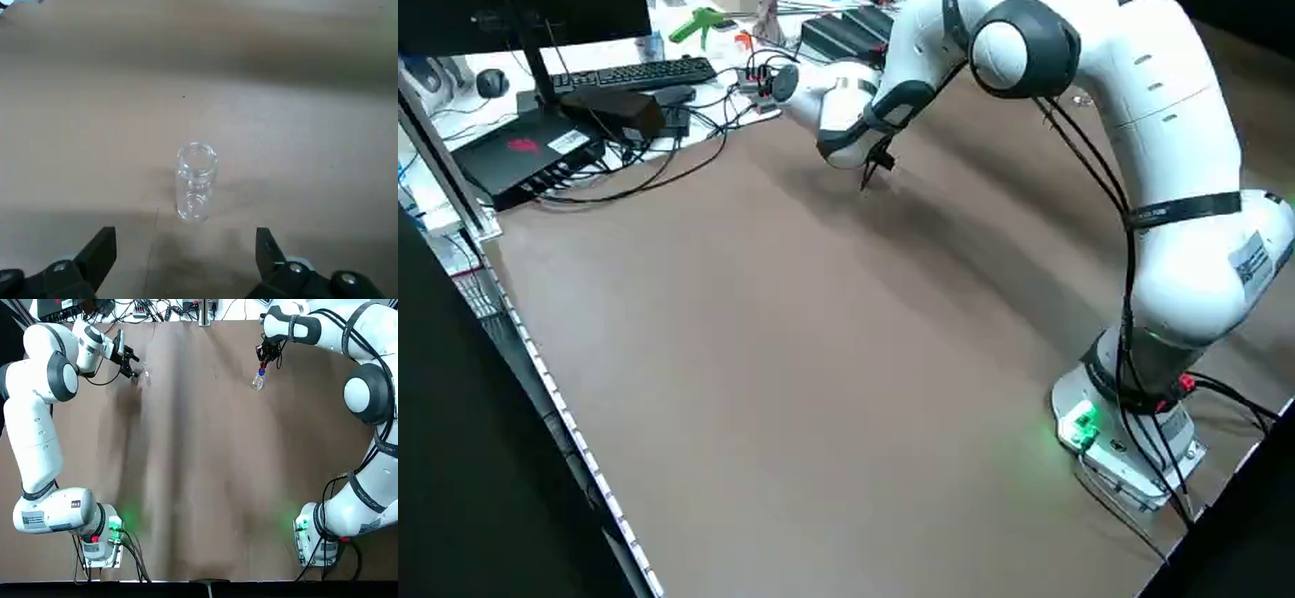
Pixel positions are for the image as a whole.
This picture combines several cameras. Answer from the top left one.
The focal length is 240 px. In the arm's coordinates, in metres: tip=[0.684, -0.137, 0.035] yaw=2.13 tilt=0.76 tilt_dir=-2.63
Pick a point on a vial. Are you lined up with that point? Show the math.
Vial: at (195, 182)
Spot straight below the gripper: (188, 245)
Gap right in the picture ≈ 0.004 m
Gap up in the picture ≈ 0.036 m
Picture right, in the arm's axes = (cos(yaw), sin(yaw)) = (cos(2.13), sin(2.13)) = (-0.531, 0.848)
Picture up, in the arm's axes = (-sin(yaw), cos(yaw)) = (-0.848, -0.531)
Move = gap right · picture right + gap up · picture up = 0.004 · (-0.531, 0.848) + 0.036 · (-0.848, -0.531) = (-0.033, -0.016) m
New position = tip + move = (0.684, -0.137) + (-0.033, -0.016) = (0.651, -0.153) m
Length of the move = √((-0.033)² + (-0.016)²) = 0.037 m
Lined up (within 0.02 m)? 0.037 ≥ 0.02, so no
